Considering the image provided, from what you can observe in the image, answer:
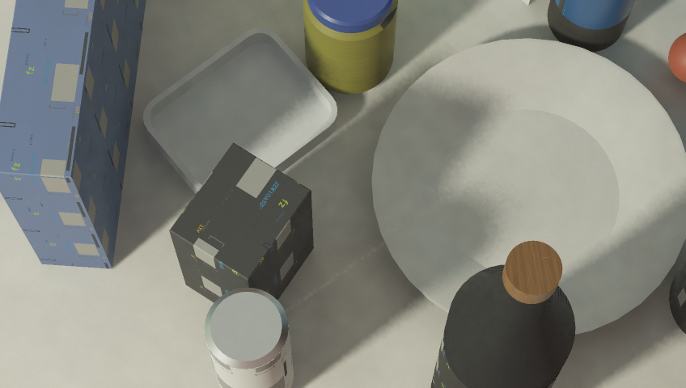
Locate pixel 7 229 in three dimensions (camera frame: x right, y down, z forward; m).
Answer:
(-0.244, 0.026, 1.163)

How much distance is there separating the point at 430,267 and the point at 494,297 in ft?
0.81

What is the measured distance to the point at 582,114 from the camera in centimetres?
118.8

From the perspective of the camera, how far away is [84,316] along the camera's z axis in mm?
1141

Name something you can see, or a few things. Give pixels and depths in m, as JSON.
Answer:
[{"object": "tray", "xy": [241, 108], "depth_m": 1.193}, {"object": "box", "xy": [243, 229], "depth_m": 1.033}]

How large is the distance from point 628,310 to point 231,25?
369mm

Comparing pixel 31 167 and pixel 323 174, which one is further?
pixel 323 174

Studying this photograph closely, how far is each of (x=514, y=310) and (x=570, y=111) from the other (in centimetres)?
35.2

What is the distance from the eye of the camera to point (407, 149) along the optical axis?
1.17 metres

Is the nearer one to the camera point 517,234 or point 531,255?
point 531,255

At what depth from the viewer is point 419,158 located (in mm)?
1172

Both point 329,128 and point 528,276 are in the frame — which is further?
point 329,128

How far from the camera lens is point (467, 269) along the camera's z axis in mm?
1146

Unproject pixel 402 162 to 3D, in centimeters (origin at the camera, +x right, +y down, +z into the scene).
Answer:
(4.3, -2.3, 116.5)

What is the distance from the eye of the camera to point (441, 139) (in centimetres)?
118.0

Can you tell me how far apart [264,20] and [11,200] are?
0.28m

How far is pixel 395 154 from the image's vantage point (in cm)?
116.4

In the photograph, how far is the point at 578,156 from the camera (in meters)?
1.18
